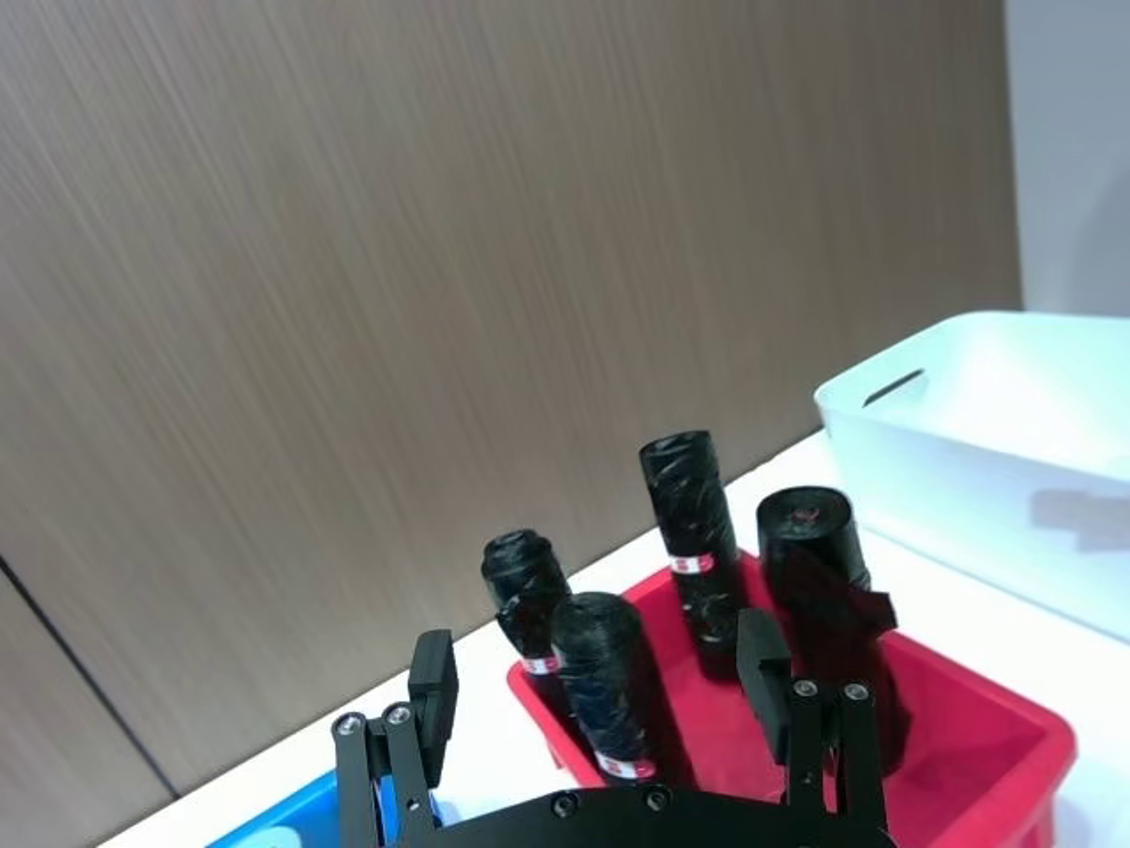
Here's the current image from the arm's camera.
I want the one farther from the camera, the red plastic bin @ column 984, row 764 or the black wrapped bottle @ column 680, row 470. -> The black wrapped bottle lies farther out.
